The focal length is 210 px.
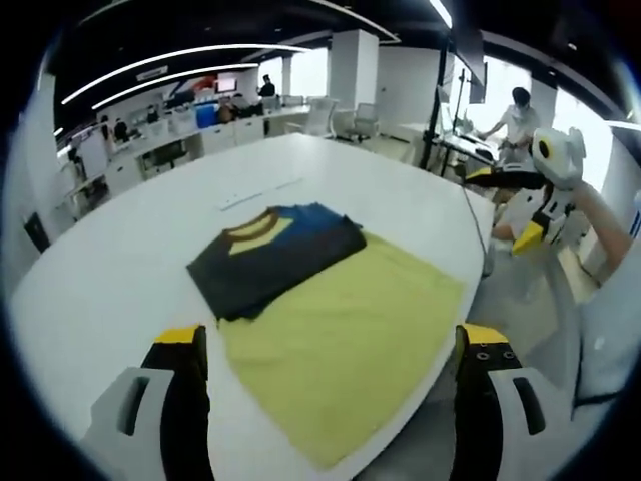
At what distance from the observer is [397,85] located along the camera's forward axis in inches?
152.02

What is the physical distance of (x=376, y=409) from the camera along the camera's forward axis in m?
0.18

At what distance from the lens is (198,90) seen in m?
4.69

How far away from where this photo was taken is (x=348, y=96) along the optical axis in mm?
3622

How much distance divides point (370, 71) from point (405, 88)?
3.189 feet

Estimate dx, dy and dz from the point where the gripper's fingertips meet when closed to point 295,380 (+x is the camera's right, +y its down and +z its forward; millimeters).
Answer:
(-39, 120, 86)

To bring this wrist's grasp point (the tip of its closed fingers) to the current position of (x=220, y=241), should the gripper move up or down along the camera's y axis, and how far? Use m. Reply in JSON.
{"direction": "up", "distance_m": 0.043}

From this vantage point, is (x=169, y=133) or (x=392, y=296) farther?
(x=169, y=133)

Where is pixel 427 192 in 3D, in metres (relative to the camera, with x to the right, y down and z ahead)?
(0.313, -0.145, 0.630)

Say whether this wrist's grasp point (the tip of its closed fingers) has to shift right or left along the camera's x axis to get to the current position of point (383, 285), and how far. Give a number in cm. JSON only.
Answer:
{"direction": "right", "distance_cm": 8.8}

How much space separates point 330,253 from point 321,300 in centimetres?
10.3

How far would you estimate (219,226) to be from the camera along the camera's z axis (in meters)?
0.44

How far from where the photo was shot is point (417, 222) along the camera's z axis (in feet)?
1.59

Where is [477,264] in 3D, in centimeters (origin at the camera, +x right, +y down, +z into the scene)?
(31.6, 5.7, 37.8)

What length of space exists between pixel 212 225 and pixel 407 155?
7.791ft

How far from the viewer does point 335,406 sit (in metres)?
0.19

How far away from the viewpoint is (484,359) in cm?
6.0

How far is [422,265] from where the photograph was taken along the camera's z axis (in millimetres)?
374

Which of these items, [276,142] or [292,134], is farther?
[292,134]

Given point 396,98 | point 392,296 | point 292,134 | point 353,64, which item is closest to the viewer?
point 392,296

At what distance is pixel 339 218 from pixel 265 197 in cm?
21.9

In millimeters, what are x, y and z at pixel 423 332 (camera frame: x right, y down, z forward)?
(134, 137, 265)

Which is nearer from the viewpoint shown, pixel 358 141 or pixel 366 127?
pixel 366 127

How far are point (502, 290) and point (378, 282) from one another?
27.3 centimetres

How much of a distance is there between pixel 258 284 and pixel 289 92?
7113 millimetres

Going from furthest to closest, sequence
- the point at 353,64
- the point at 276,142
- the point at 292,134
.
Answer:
the point at 353,64, the point at 292,134, the point at 276,142

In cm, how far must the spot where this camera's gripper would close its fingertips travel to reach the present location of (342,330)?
16.5
